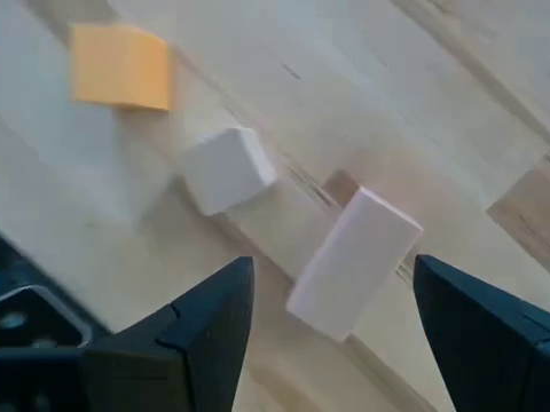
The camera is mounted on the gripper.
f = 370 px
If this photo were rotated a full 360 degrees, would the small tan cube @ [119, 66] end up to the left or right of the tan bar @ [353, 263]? Left.
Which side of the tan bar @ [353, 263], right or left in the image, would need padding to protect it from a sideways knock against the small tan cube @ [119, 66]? Left.
